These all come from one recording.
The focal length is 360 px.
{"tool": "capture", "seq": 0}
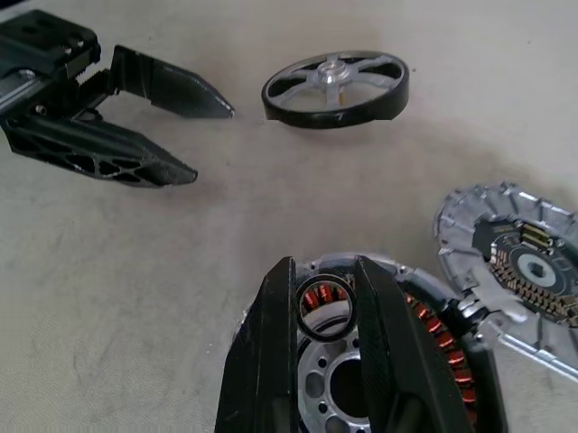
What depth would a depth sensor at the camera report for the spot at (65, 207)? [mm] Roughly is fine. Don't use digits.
one hundred seventy-nine millimetres
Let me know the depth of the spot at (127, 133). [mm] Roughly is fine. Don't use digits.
one hundred fifty-one millimetres
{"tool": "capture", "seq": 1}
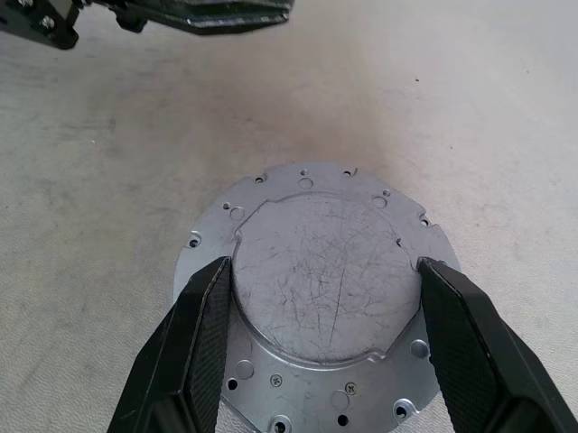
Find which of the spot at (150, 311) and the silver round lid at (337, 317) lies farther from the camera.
the spot at (150, 311)
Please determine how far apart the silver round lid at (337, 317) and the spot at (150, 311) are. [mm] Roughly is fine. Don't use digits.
sixty-eight millimetres
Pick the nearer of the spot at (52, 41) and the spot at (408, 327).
the spot at (408, 327)
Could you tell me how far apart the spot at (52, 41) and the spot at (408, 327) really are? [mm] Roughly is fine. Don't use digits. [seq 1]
one hundred fifty millimetres
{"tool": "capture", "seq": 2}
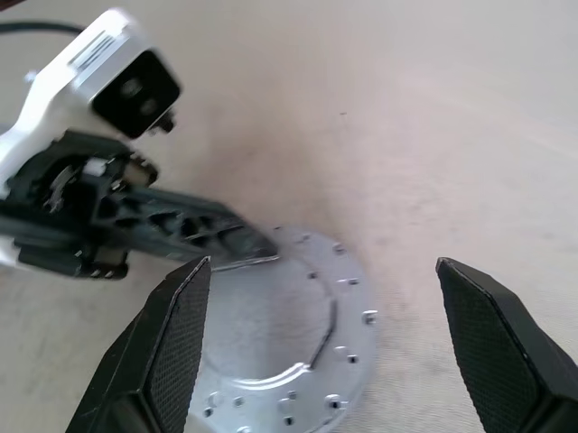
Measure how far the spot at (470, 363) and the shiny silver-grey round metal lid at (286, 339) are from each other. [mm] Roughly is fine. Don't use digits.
eighty-seven millimetres
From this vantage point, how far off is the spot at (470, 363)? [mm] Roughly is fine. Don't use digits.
eighty-three millimetres
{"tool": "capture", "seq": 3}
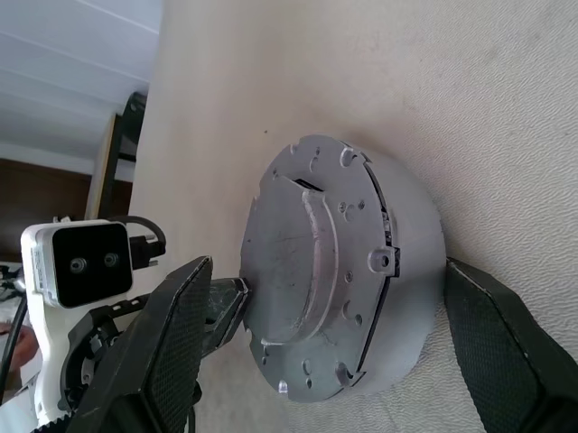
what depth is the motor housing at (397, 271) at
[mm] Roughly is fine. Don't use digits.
eighty-nine millimetres
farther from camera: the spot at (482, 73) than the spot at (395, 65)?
no
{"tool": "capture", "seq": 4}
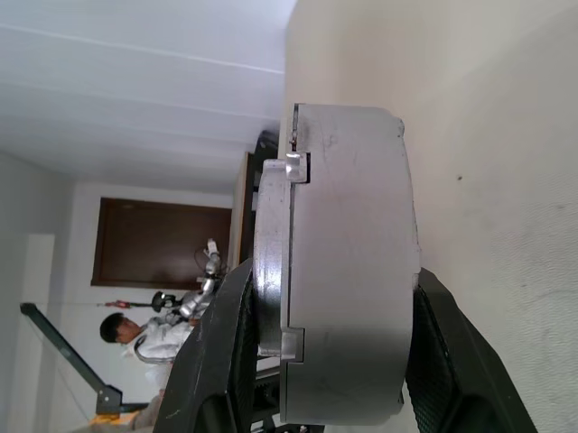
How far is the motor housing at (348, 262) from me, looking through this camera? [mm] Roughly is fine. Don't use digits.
seventy-one millimetres
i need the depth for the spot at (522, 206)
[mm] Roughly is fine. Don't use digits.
one hundred sixty-seven millimetres
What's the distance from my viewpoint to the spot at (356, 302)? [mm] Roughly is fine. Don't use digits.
seventy millimetres
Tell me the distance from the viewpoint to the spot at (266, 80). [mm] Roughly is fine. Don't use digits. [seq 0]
two hundred twenty-eight millimetres
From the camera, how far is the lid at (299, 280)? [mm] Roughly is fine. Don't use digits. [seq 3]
one hundred thirteen millimetres
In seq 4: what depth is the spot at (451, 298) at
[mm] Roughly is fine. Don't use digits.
seventy-four millimetres
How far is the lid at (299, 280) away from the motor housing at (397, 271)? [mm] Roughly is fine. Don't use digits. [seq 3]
thirty-five millimetres
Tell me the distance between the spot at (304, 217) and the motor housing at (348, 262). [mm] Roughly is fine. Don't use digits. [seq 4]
thirteen millimetres
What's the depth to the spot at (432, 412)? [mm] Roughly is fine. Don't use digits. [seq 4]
sixty-seven millimetres
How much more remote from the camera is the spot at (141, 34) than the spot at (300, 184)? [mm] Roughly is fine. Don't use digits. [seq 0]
one hundred millimetres
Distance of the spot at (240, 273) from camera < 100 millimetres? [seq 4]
yes
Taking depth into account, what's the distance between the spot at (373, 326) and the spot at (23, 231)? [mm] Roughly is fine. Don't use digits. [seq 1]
one hundred thirty-one millimetres
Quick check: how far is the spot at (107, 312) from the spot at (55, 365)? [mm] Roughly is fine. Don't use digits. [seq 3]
thirty-six millimetres
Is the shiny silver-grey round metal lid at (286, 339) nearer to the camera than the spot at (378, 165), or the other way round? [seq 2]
the shiny silver-grey round metal lid at (286, 339)
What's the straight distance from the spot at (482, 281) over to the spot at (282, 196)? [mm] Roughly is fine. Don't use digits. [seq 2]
one hundred thirty-nine millimetres
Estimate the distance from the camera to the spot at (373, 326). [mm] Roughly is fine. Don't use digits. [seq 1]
ninety-two millimetres
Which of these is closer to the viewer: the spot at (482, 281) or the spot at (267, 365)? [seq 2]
the spot at (482, 281)
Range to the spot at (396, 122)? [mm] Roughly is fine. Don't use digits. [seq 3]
one hundred forty-four millimetres
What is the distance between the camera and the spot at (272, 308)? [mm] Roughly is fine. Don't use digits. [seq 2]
one hundred sixty-three millimetres
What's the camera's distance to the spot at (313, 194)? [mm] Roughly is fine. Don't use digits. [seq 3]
one hundred thirteen millimetres
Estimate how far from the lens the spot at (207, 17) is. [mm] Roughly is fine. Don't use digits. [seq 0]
two hundred eighty-nine millimetres
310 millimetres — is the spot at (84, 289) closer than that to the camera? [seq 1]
yes
